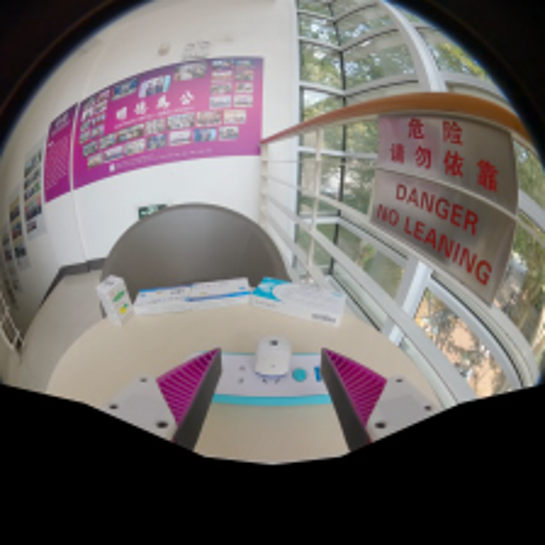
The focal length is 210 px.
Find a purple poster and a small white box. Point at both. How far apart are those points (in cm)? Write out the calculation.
Purple poster: at (208, 108), depth: about 148.0 cm
Small white box: at (312, 302), depth: about 34.3 cm
Offset across the image: about 172.5 cm
Depth offset = 148.0 - 34.3 = 113.7 cm
Distance = sqrt(offset across the image^2 + depth offset^2) = sqrt(172.5^2 + 113.7^2) = 206.6 cm
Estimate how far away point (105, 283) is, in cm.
28.3
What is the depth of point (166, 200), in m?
1.85
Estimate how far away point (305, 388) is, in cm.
20.2
